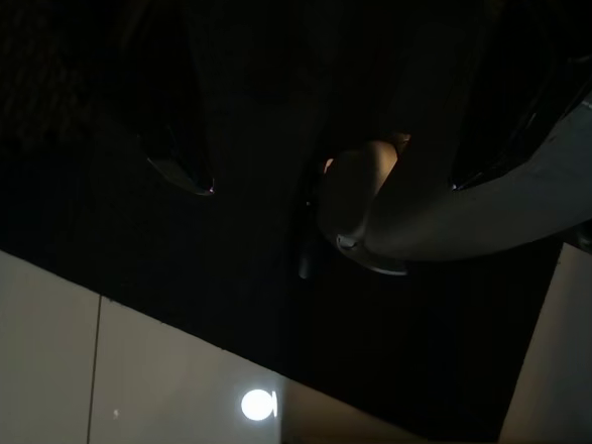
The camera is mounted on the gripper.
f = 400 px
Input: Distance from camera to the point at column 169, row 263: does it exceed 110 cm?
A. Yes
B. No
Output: B
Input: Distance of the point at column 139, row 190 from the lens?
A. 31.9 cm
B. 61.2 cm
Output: B
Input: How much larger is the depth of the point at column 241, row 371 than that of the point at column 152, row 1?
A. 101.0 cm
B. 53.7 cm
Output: B
